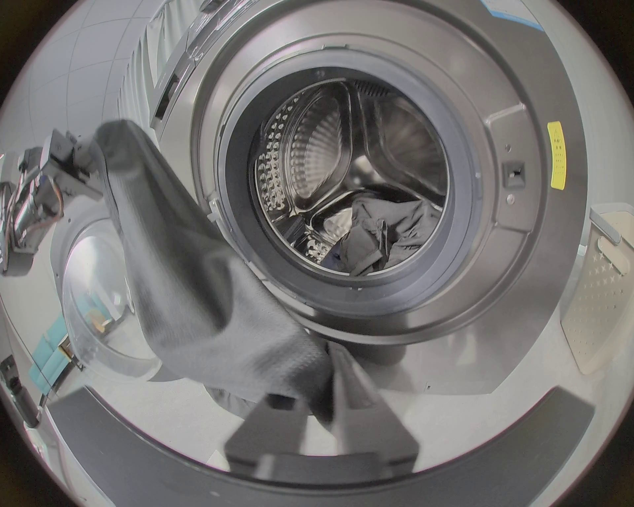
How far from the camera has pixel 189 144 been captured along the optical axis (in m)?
0.209

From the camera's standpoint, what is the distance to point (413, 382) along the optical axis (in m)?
0.271

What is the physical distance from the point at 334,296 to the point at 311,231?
33.0 centimetres

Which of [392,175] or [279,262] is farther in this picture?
[392,175]

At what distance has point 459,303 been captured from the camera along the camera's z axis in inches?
6.13

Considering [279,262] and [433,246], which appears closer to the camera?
[433,246]

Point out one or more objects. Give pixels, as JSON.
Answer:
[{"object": "drum", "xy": [310, 145]}]

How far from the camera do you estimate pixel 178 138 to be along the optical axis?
0.212 metres

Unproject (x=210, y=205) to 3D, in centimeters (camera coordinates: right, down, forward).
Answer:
(-19.1, -8.3, 26.8)

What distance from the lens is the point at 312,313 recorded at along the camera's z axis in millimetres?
288

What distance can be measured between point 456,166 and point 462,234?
6.0cm

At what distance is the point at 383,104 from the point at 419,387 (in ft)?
2.052

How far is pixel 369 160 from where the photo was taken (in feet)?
1.183

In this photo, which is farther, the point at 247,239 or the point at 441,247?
the point at 247,239

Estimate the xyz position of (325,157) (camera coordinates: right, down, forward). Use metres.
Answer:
(0.019, -0.254, 0.423)

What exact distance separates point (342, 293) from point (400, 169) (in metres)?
0.306

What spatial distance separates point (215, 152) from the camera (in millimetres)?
205

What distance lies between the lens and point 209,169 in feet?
0.752
